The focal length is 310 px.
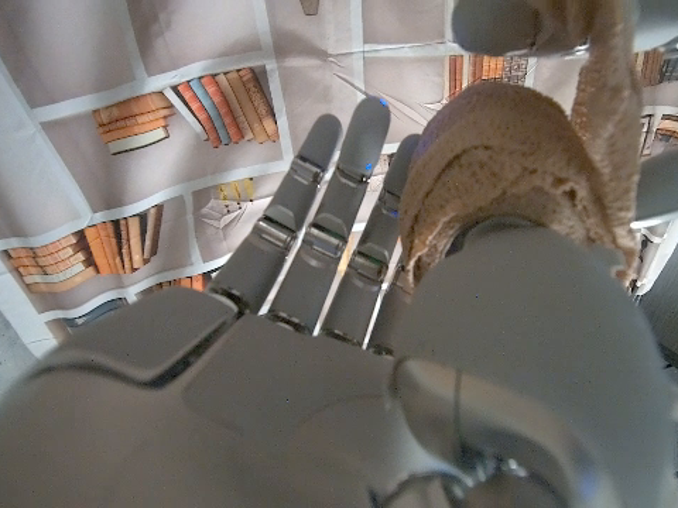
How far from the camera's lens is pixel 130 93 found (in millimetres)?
507

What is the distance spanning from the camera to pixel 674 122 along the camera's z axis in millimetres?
729

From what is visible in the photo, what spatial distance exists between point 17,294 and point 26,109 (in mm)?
308

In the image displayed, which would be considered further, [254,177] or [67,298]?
[67,298]

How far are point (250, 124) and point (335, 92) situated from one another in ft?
0.509

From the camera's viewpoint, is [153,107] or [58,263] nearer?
[153,107]

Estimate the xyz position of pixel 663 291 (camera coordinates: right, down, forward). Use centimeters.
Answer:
(188.0, 20.1, 166.7)

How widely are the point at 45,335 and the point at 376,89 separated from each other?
0.762 m

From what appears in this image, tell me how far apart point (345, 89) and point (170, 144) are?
309 millimetres

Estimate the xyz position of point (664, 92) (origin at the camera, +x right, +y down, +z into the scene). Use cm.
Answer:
(78.4, -35.9, 70.7)

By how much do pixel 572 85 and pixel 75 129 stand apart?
3.019ft

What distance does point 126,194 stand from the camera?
1.878ft

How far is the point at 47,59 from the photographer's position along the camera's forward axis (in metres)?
0.480

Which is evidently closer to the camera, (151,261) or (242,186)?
(242,186)

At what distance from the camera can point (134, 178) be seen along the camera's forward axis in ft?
1.856

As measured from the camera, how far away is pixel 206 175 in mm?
572

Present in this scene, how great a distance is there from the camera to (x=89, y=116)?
1.710ft

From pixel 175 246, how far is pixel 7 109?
27.1 cm

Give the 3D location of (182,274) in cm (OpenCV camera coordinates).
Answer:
(-29.5, 3.8, 62.6)

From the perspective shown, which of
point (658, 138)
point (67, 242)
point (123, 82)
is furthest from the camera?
point (658, 138)

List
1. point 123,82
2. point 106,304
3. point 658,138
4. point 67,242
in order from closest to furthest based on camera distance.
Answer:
1. point 123,82
2. point 67,242
3. point 106,304
4. point 658,138

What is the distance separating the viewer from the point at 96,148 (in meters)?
0.542

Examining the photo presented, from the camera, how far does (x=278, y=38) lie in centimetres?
52.2
